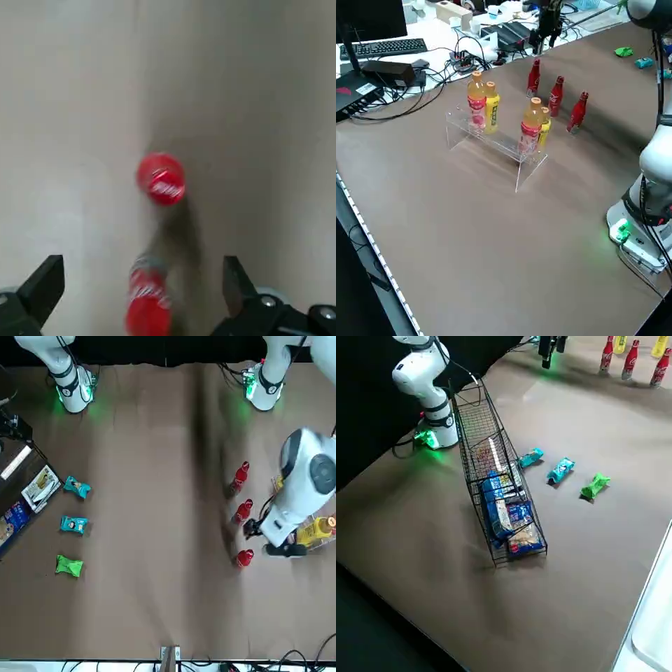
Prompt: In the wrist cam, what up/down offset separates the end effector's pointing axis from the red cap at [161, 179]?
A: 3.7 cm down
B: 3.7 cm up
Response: B

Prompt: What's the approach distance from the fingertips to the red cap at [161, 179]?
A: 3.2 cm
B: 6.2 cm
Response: B

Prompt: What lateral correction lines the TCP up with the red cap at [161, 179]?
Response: 0.9 cm right

